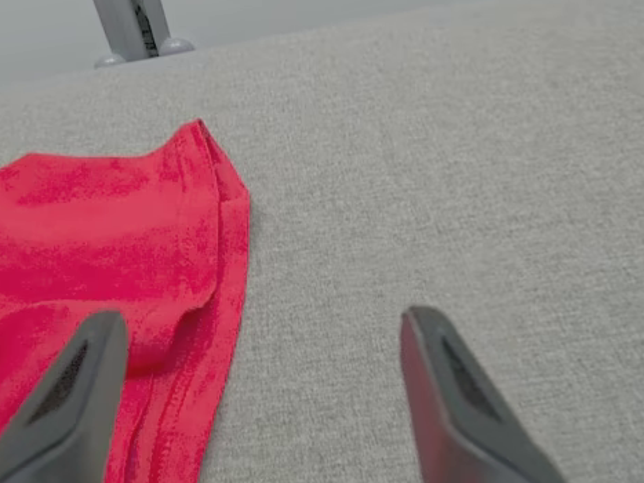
Operator: Point (179, 62) — depth? Roughly is fine.
Robot: It's roughly 41 cm from the lens.
Operator: What's the difference between how far point (324, 191) is and how far point (588, 400) is from the camera? Roughly is fine.
Robot: By about 8 cm.
Operator: Give me the difference in range between point (341, 381) and point (84, 457), the first being farther. Roughly is fine.
Robot: Close to 15 cm.
Operator: is point (152, 209) closer than 21 cm to the camera
Robot: nope
Operator: distance camera point (513, 307)
Roughly is fine.
Robot: Around 25 cm.
